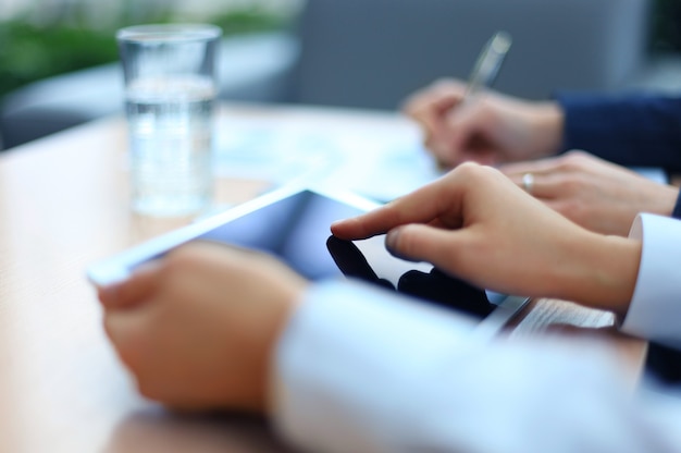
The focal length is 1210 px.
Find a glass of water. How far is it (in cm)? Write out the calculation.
Location: (171, 115)
Edge pixels: (169, 24), (171, 216)
Size in the image = √((171 − 169)² + (216 − 24)²) = 192 px
Actual size ≈ 13.3 cm
Depth = focal length × actual size ÷ size in the image = 1210 × 13.3 ÷ 192 = 83.8 cm
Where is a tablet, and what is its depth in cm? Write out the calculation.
Location: (319, 252)
Edge pixels: (94, 265), (524, 301)
Size in the image = √((524 − 94)² + (301 − 265)²) = 432 px
Actual size ≈ 22.8 cm
Depth = focal length × actual size ÷ size in the image = 1210 × 22.8 ÷ 432 = 63.9 cm
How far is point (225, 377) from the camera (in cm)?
53.2
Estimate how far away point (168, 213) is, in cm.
82.4
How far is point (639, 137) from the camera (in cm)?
98.6
